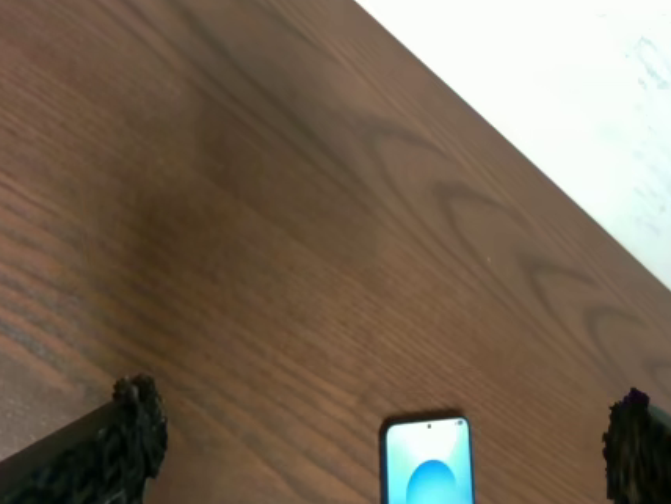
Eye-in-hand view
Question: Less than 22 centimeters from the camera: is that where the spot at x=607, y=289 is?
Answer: No.

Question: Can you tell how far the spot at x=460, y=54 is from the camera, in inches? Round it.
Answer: 17 inches.

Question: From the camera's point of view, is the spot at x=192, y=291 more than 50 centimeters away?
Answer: No.

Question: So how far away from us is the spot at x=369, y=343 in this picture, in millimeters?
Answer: 361 millimeters.

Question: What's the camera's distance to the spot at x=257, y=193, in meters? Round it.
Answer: 0.35 meters.

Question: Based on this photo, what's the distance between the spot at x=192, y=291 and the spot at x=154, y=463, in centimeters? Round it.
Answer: 22 centimeters.

